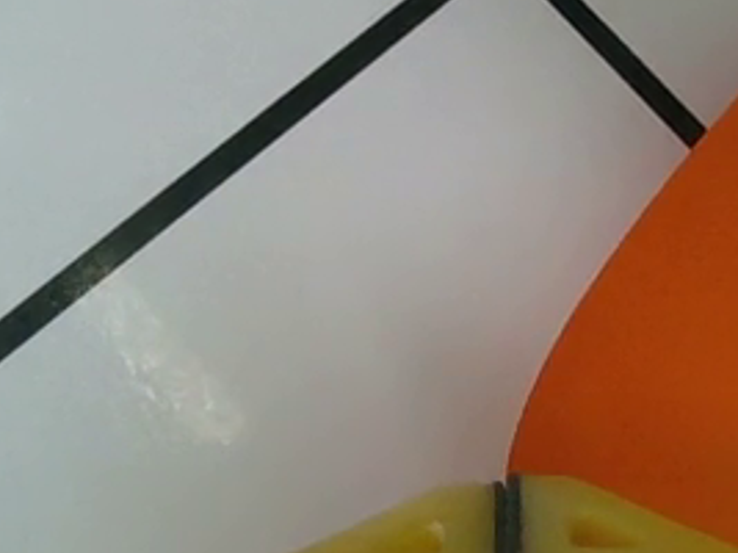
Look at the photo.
**Estimate the true distance between point (67, 233) and point (205, 117). Answer in m. Answer in a sentence.**
Going straight from point (67, 233) to point (205, 117) covers 0.021 meters.

**If I'm looking through this camera, how far away is point (205, 117) (m)? Answer in a sentence.**
The z-distance from the camera to point (205, 117) is 0.138 meters.

**Please tell me the depth of point (579, 214) as seen from the camera. Answer in m. Answer in a sentence.**
From where the picture was taken, point (579, 214) is about 0.139 meters away.

**point (258, 147) further than 0.19 meters from cam
True or false?**
False.

**How far from the camera would you say point (67, 233) is (m)? Answer in a sentence.**
The distance from the camera to point (67, 233) is 0.134 meters.

**Find the distance between point (598, 438) and the camera. Answer in m. Answer in a sentence.**
Point (598, 438) lies at roughly 0.131 meters from the camera.

**Can you estimate how far point (579, 214) is from point (717, 501) (m)? Tell me briefly.**
Straight-line distance, point (717, 501) to point (579, 214): 0.039 meters.

